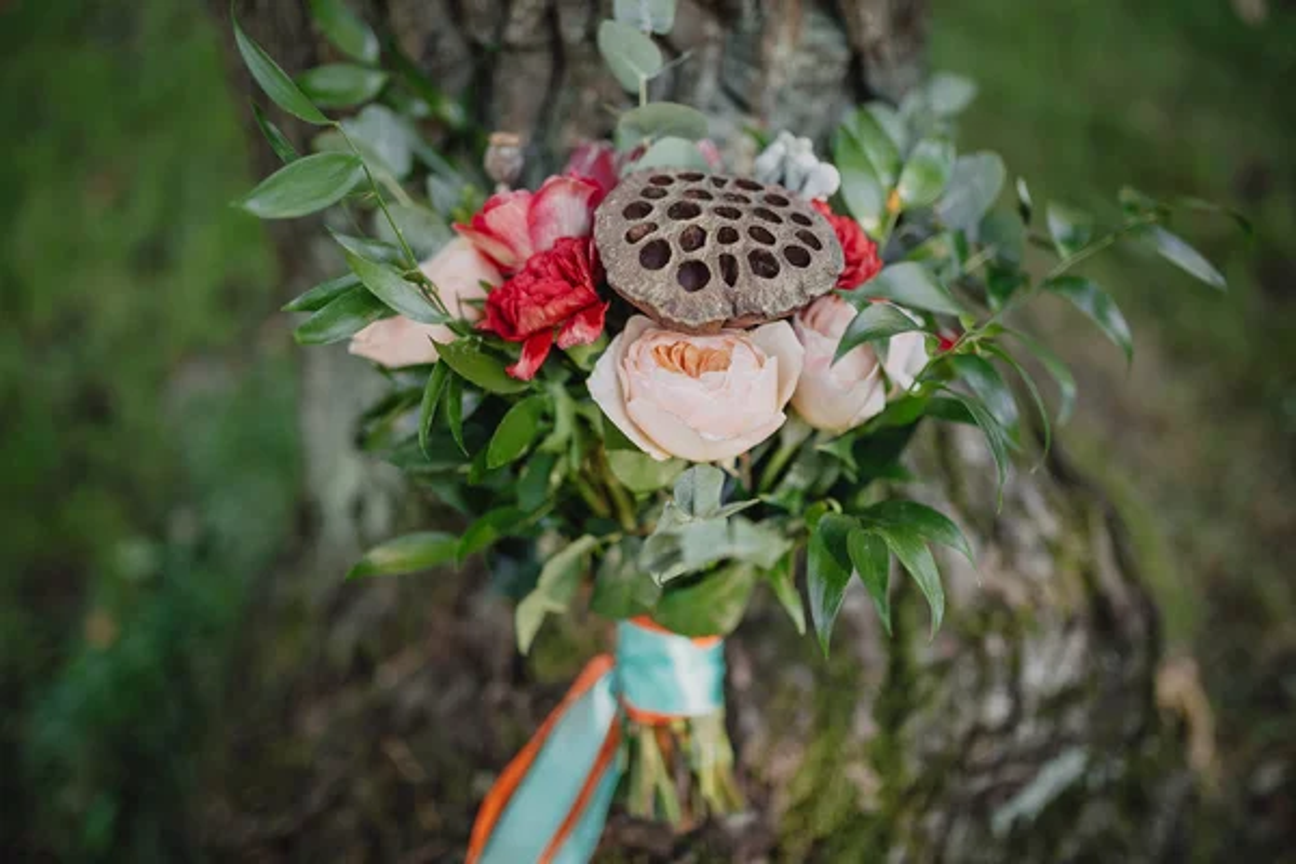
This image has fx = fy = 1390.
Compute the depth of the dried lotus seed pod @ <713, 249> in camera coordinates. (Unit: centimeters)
51.7 cm
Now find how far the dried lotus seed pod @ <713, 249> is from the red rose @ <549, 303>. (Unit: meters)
0.065 m
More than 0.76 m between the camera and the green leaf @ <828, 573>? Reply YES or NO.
NO
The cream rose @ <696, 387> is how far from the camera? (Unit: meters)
0.509 m
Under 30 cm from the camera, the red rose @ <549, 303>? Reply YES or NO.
NO
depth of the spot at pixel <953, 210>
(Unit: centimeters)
66.1 cm
